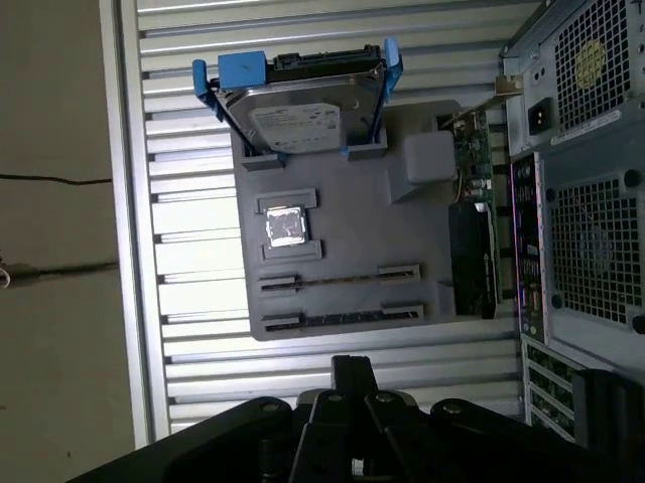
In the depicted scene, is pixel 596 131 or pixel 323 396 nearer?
pixel 323 396

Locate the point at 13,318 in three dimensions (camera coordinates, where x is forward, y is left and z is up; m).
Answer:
(1.235, 0.971, -0.228)

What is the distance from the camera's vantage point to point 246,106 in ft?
0.801

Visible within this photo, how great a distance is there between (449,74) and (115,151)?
32.9cm

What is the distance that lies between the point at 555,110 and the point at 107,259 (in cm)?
125.5

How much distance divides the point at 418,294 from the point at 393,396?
261mm

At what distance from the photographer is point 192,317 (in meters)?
0.385

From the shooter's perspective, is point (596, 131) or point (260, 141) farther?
point (260, 141)

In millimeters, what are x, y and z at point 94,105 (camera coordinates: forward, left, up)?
(1206, 700, 431)

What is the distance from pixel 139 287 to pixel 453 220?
30.1 centimetres

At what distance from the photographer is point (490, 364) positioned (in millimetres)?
376

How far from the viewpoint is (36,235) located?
1.223 m

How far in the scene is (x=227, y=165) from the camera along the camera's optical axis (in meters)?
0.381

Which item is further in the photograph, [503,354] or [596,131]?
[503,354]

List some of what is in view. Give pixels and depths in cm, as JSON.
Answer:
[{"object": "upright card", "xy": [475, 242], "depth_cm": 30.3}, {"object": "slatted table", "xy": [192, 201], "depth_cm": 38.3}, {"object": "hard drive", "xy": [302, 112], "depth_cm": 26.4}, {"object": "processor chip", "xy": [284, 228], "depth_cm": 36.2}, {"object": "ram", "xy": [343, 319], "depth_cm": 37.2}, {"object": "grey tray", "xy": [403, 252], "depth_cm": 37.1}]

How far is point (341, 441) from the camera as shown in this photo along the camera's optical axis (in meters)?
0.089

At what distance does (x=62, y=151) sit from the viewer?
47.68 inches

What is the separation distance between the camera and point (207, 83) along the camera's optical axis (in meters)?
0.219
